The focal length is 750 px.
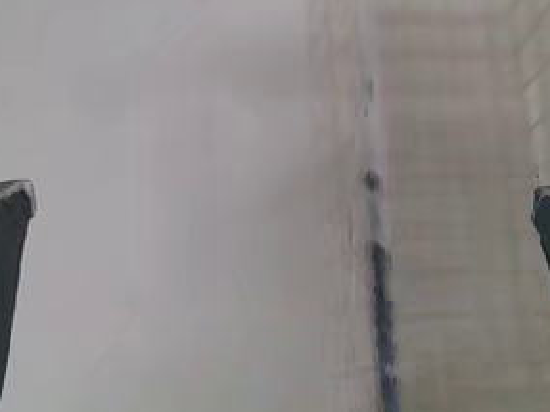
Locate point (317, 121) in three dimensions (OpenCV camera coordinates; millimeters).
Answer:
(13, -26, 232)

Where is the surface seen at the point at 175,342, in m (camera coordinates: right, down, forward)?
(-0.028, 0.038, 0.213)

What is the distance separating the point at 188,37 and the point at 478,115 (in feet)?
0.309

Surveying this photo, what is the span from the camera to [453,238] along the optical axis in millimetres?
223

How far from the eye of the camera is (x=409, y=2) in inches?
9.57

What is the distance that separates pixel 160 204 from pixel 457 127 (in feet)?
0.309

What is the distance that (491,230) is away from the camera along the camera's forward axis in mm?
224

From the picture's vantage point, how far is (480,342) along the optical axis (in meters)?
0.214

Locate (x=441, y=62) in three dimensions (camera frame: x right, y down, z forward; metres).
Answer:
(0.053, -0.046, 0.238)

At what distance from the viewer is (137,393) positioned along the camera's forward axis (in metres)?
0.208

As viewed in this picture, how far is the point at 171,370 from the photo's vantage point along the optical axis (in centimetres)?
21.1

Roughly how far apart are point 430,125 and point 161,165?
0.274 feet

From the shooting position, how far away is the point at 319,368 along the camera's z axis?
0.212 metres

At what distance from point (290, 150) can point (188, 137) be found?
0.032 m

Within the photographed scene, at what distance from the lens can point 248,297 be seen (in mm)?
218

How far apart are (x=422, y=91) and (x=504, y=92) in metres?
0.025

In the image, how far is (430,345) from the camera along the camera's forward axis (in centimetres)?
21.4
